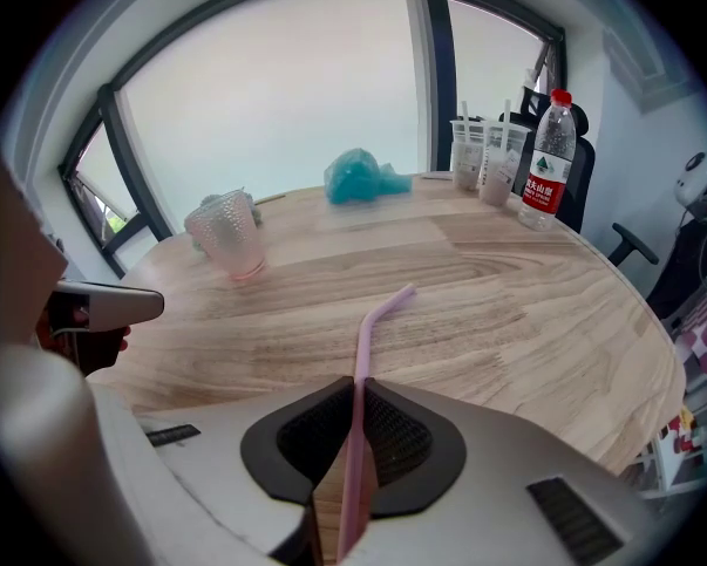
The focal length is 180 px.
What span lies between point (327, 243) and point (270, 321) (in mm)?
131

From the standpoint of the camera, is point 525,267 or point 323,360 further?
point 525,267

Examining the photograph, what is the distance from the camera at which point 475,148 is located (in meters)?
0.28

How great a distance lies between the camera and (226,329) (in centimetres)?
15.2

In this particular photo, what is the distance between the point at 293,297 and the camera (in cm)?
17.1

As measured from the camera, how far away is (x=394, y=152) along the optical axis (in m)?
0.73

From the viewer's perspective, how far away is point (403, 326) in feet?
0.42

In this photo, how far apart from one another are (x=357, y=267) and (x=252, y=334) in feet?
0.40

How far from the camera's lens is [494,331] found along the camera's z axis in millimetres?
110

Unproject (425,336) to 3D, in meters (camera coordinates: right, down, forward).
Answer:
(0.052, 0.039, 0.119)

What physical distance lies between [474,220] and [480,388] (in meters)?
0.25

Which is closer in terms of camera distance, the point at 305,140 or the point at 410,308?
the point at 410,308

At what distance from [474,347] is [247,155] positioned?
1.05 metres

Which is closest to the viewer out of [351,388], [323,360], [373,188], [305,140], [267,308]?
[351,388]

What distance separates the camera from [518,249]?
0.569 feet

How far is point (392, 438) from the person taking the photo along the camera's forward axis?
0.06 m

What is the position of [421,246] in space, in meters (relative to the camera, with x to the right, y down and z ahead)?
(0.081, -0.044, 0.201)

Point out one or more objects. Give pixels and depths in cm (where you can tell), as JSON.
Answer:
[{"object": "water bottle", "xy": [545, 147]}, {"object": "pink bendy straw", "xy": [364, 376]}, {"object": "cup", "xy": [225, 234], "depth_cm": 16.4}]
